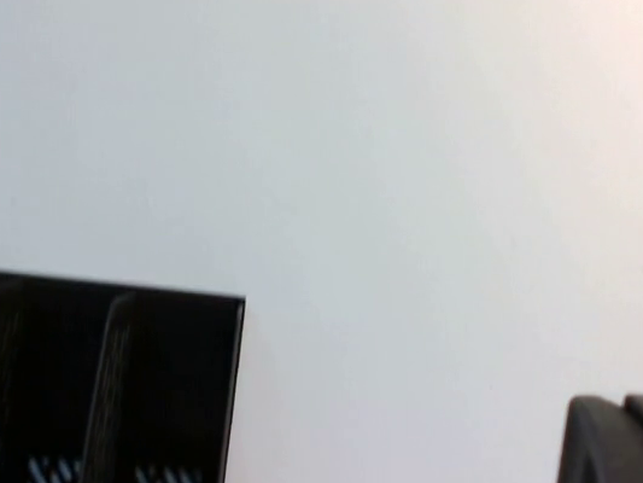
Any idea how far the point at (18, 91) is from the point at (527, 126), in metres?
Roughly 0.398 metres in a straight line.
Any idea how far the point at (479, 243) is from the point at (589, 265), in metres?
Roughly 0.089 metres in a straight line.
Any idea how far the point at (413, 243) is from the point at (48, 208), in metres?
Roughly 0.284 metres in a straight line.
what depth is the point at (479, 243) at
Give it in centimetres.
It's roughly 58.0 centimetres from the lens.
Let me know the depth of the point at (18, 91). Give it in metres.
I'd estimate 0.570 metres.
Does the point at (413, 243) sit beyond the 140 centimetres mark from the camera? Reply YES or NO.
NO
